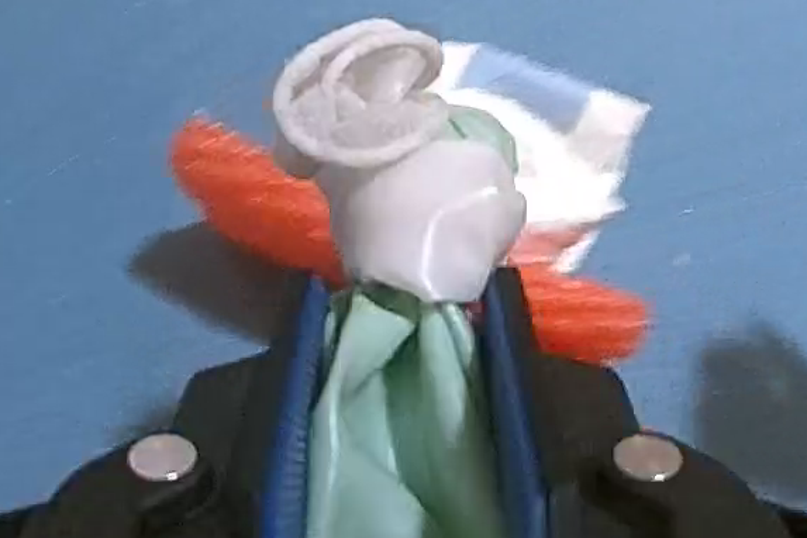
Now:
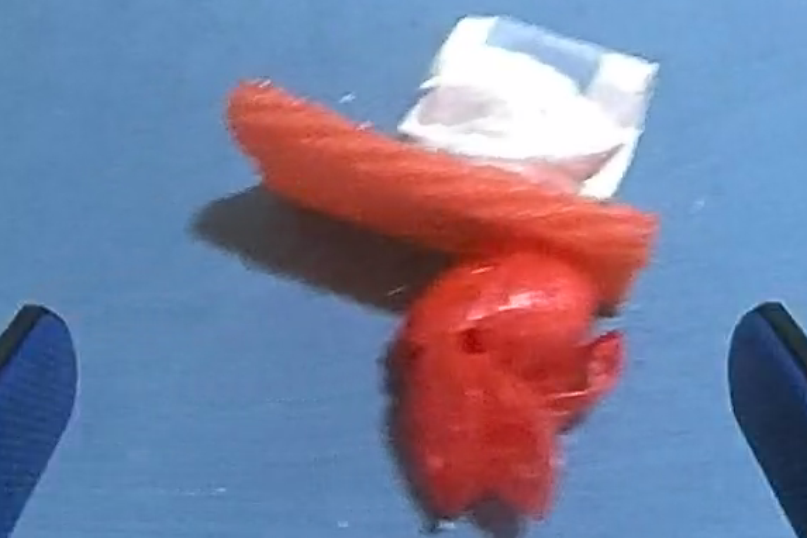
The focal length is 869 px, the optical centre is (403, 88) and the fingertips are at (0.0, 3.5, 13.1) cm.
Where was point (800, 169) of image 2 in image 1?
[791, 222]
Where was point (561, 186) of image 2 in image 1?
[540, 258]
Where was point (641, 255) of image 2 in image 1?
[630, 348]
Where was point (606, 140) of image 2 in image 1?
[592, 205]
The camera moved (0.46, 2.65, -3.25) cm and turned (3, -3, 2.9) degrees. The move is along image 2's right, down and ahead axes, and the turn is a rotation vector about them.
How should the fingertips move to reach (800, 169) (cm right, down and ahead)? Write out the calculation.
Match in image 1: (791, 222)
Lens distortion: significant, but it mostly cancels in the depth
With the camera's turn undone = (791, 222) rotated by (-3, 3, -2.9) degrees = (859, 251)
Disparity in y = 251 − 169 = 82 px
Pixels from centre = 251 − 88 = 163 px
Depth = (focal length × move down − pixels from centre × move ahead) ÷ disparity = (869 × 2.65 − 163 × (-3.25)) ÷ 82 = (2302.85 − (-529.75)) ÷ 82 = 2832.6 ÷ 82 = 34.5 cm
Right of the camera ≈ 17.1 cm
Down from the camera ≈ 3.5 cm
From the fingertips = (right, down, depth) − fingertips = (17.1, 3.5, 34.5) − (0.0, 3.5, 13.1) = (17.1, 0.0, 21.4) cm
If I closed now, would that point be between the fingertips? no
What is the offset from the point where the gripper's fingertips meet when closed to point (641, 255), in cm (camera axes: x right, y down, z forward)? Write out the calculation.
Match in image 1: (630, 348)
Lens distortion: significant, but it mostly cancels in the depth
With the camera's turn undone = (630, 348) rotated by (-3, 3, -2.9) degrees = (698, 389)
Disparity in y = 389 − 255 = 134 px
Pixels from centre = 389 − 88 = 301 px
Depth = (focal length × move down − pixels from centre × move ahead) ÷ disparity = (869 × 2.65 − 301 × (-3.25)) ÷ 134 = (2302.85 − (-978.25)) ÷ 134 = 3281.1 ÷ 134 = 24.5 cm
Right of the camera ≈ 7.0 cm
Down from the camera ≈ 4.9 cm
From the fingertips = (right, down, depth) − fingertips = (7.0, 4.9, 24.5) − (0.0, 3.5, 13.1) = (7.0, 1.4, 11.4) cm
If I closed now, would that point be between the fingertips? no
